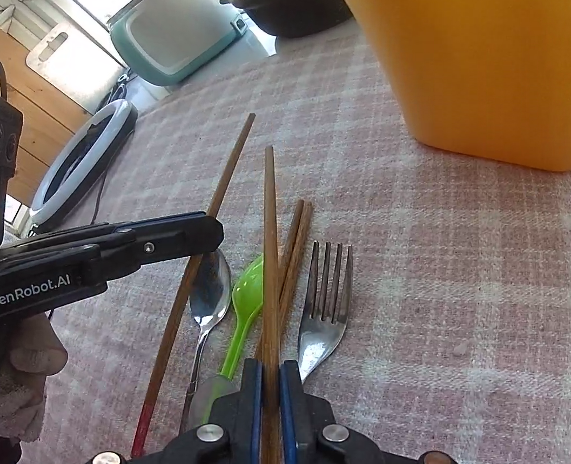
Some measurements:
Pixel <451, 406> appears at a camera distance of 111 mm.
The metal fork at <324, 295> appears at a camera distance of 166 mm.
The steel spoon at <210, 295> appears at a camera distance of 194 mm.
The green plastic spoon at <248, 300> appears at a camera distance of 181 mm.
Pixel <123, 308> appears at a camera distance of 241 mm.
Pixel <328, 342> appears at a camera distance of 152 mm.
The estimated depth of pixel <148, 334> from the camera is 213 mm.
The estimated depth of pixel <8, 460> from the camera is 108 mm.
